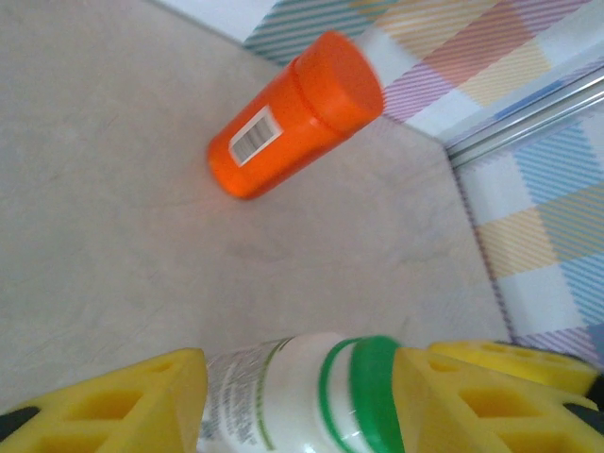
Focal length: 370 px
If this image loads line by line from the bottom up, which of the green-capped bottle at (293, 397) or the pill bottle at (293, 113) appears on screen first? the green-capped bottle
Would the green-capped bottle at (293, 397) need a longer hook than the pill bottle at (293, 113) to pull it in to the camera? no
